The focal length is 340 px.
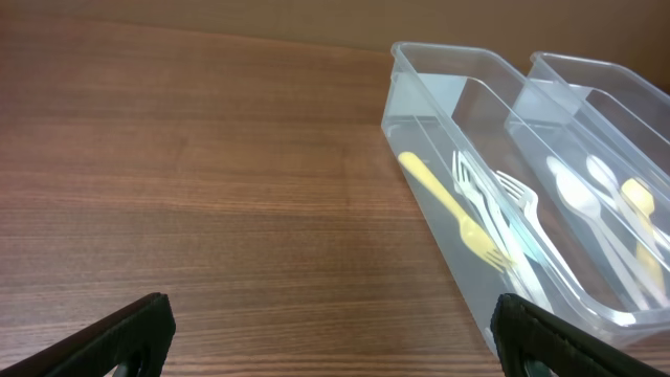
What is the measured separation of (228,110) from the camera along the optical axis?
1.294ft

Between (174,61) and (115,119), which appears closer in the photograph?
(115,119)

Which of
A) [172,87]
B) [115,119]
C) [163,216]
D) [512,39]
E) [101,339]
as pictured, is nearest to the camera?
[101,339]

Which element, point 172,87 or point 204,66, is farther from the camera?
point 204,66

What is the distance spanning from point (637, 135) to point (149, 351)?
1.716 ft

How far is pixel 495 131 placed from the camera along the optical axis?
0.44 m

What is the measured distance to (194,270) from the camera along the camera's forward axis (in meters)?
0.25

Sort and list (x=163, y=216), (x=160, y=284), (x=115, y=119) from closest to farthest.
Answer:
1. (x=160, y=284)
2. (x=163, y=216)
3. (x=115, y=119)

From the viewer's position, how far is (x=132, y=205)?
0.28 meters

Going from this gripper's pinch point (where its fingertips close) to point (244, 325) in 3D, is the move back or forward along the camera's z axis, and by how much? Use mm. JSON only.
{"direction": "forward", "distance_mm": 129}

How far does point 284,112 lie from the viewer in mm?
408

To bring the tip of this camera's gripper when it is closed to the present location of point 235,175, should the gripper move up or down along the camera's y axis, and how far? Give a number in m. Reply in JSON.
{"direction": "up", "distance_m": 0.047}

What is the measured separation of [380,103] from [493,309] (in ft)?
0.97

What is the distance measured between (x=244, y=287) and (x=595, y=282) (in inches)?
11.73

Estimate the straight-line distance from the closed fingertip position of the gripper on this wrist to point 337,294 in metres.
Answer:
0.16

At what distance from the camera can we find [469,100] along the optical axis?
418mm

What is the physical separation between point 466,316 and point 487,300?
24 mm

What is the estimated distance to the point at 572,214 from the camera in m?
0.34

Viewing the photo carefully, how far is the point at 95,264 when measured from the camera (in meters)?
0.24

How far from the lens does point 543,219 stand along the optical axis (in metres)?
0.34

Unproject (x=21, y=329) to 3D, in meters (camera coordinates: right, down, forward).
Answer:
(-0.189, 0.084, 0.203)

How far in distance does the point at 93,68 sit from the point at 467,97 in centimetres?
46.0

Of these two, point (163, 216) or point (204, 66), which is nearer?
point (163, 216)

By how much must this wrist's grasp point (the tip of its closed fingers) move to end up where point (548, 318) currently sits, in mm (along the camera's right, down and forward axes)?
(48, -5, -20)

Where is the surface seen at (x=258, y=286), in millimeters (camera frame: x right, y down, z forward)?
(-56, 70, 245)

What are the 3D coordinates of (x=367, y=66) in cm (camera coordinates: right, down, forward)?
(5.0, -19.3, 53.4)

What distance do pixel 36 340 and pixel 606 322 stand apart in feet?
1.02
